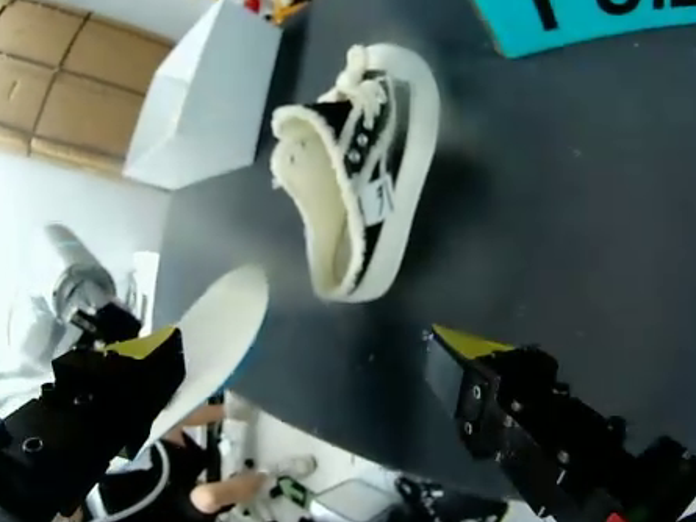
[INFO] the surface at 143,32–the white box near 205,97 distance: 142.8 centimeters
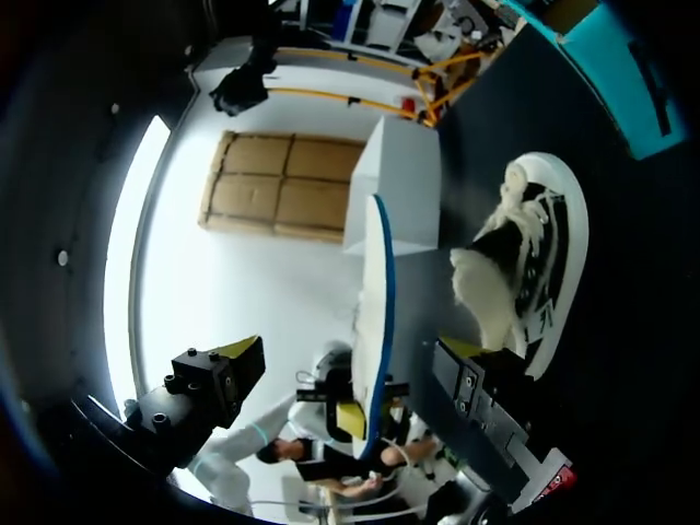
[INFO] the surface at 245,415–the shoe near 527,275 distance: 205.4 centimeters
